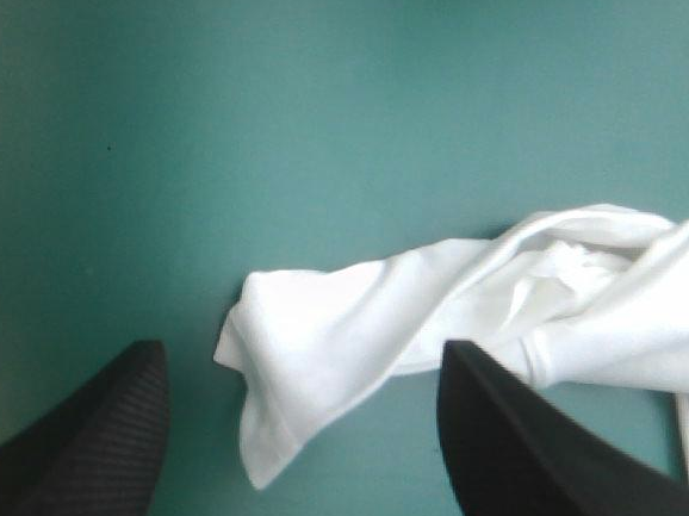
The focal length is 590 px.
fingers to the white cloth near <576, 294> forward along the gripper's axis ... 2.8 in
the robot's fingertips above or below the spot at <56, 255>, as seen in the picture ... Below
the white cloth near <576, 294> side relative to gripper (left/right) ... Right
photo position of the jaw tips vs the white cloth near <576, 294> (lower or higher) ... Lower
